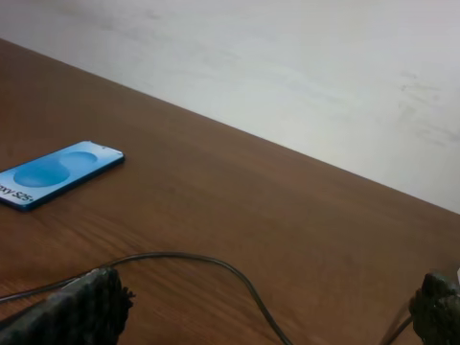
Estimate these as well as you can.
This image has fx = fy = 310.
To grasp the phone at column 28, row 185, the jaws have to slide left.
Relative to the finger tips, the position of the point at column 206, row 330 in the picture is lower.
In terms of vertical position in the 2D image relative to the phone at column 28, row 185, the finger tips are further down.
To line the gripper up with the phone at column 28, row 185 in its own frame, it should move 28 cm left and 9 cm down.
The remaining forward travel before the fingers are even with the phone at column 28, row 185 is 24 cm.
